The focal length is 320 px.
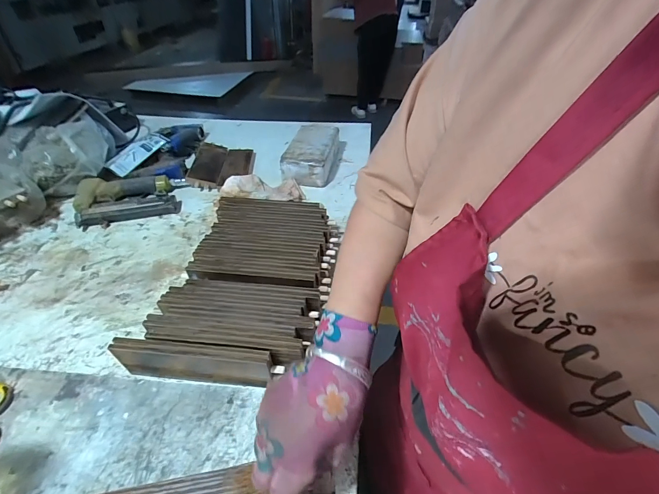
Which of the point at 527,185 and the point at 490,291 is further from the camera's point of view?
the point at 490,291

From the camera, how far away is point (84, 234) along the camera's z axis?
2.025 ft

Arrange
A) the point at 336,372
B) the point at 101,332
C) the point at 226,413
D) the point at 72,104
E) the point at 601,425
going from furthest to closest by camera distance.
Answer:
the point at 72,104
the point at 101,332
the point at 226,413
the point at 336,372
the point at 601,425

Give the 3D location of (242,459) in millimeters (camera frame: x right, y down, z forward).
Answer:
(-88, 214, 320)

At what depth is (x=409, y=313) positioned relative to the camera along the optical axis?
249 mm

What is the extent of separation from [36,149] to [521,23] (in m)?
0.852

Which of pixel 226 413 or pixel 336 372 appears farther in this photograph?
pixel 226 413

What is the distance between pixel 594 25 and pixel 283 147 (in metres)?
0.830

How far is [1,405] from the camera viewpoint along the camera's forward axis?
0.360 metres

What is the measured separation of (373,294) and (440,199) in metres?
0.107

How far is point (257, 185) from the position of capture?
62.0 centimetres

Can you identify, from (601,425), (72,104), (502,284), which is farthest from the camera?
(72,104)

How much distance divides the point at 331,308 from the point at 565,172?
0.206 m

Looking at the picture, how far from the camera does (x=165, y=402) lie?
1.196 ft

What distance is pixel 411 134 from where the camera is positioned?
0.938ft

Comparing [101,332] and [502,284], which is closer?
[502,284]

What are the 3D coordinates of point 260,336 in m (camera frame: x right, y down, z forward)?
(-0.080, 0.103, 0.369)

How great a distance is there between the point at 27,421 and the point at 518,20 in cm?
56.4

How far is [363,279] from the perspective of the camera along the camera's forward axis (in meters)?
0.300

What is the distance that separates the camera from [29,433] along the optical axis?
1.119ft

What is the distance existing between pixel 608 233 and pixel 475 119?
0.098m

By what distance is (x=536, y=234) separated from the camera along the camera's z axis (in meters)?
0.180

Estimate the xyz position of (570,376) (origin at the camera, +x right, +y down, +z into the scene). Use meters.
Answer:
(0.119, 0.064, 0.157)
